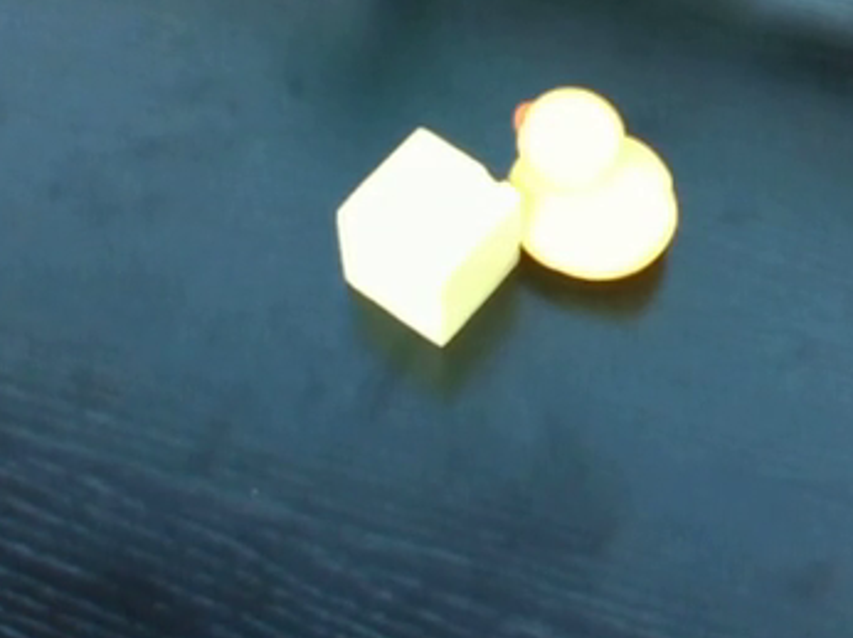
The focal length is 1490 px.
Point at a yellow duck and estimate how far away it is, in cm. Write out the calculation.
Location: (600, 213)
Opposite edges: (574, 88), (610, 280)
Size in pixels = √((610 - 574)² + (280 - 88)²) = 195 px
Actual size ≈ 5.4 cm
Distance from the camera = focal length · actual size / size in pixels = 1490 · 5.4 / 195 = 41.3 cm
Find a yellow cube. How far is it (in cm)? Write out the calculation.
Location: (432, 230)
Opposite edges: (379, 303), (480, 163)
Size in pixels = √((480 - 379)² + (303 - 163)²) = 173 px
Actual size ≈ 4.9 cm
Distance from the camera = focal length · actual size / size in pixels = 1490 · 4.9 / 173 = 42.2 cm
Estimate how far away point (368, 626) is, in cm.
36.7
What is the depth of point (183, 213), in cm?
43.0
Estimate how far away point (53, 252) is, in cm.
42.1
